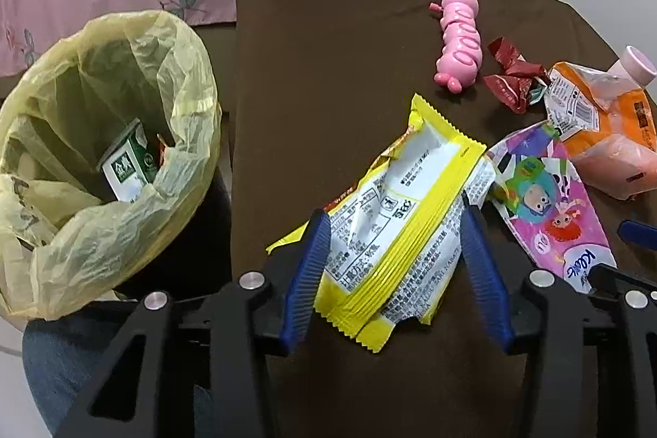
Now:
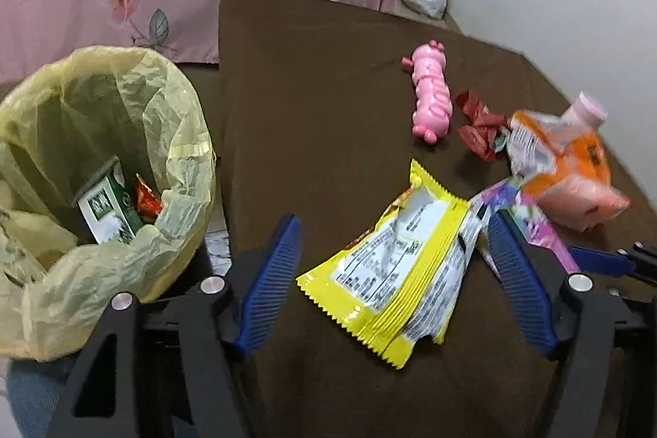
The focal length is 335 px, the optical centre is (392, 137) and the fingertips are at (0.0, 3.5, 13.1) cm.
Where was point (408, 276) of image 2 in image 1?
[390, 248]
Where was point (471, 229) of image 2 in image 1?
[481, 182]
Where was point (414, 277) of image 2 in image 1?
[398, 249]
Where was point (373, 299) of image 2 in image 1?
[345, 277]
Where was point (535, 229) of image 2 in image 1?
[565, 189]
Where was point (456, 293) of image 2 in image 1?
[453, 263]
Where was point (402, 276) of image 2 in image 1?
[383, 248]
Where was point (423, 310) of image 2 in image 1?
[406, 288]
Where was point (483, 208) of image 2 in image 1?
[507, 157]
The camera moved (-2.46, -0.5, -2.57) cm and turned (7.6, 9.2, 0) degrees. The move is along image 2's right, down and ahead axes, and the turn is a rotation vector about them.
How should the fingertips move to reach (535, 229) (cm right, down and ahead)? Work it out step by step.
Match in image 1: (565, 189)
Lens distortion: too large to triangulate
Depth ≈ 21.1 cm
Right of the camera ≈ 9.9 cm
Down from the camera ≈ 6.4 cm
From the fingertips = (right, down, depth) - fingertips = (9.9, 6.4, 21.1) - (0.0, 3.5, 13.1) = (9.9, 2.9, 8.0) cm
Would the fingertips close on that exact spot? no
